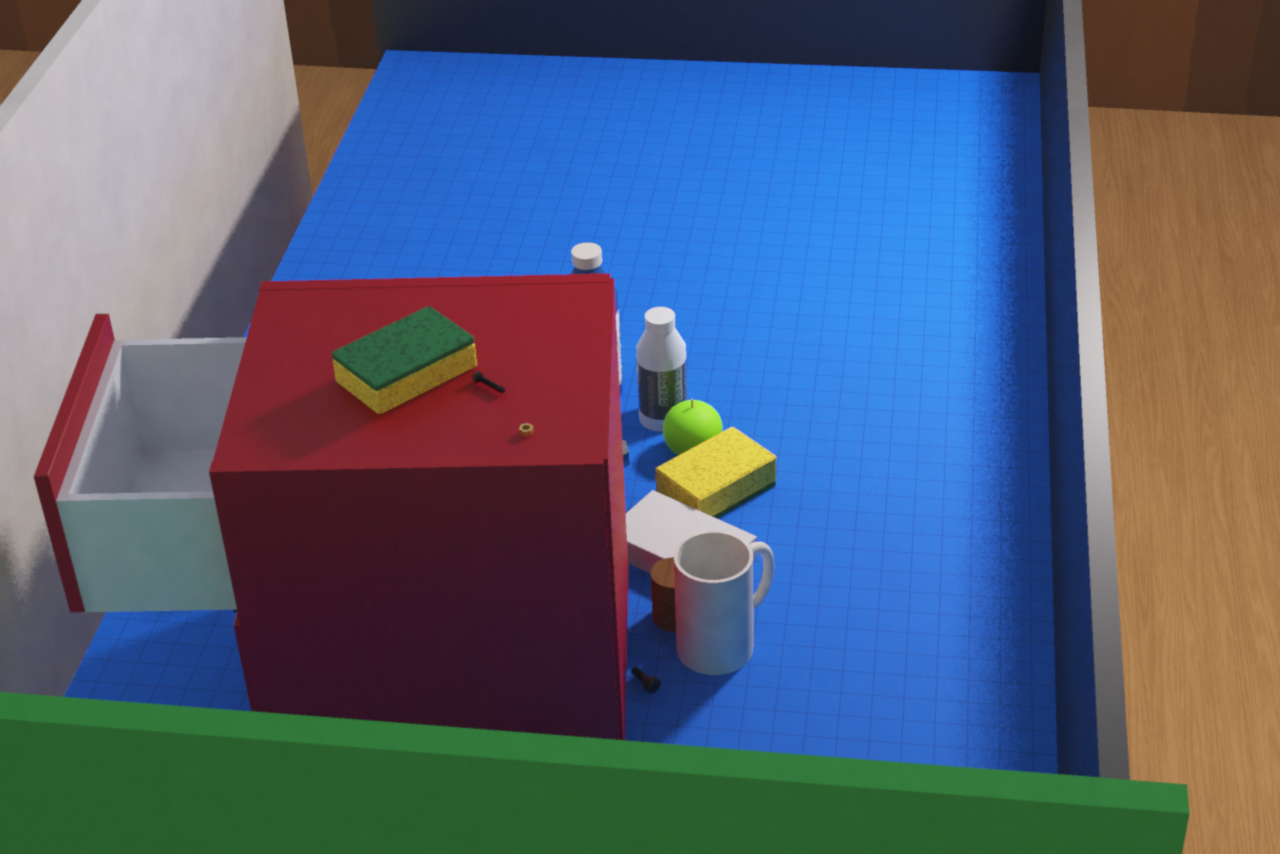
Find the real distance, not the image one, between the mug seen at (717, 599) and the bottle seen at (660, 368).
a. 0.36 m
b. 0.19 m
a
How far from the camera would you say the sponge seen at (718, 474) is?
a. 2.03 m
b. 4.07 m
a
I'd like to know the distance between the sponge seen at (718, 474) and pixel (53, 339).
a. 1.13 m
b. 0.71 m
b
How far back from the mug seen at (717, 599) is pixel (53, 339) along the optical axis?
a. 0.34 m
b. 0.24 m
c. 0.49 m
a
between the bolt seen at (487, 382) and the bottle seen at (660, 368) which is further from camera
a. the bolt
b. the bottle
b
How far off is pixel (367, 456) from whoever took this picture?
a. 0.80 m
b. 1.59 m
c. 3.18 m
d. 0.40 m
b
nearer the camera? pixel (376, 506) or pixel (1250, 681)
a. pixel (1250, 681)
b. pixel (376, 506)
b
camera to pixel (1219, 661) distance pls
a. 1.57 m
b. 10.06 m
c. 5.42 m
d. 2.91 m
d
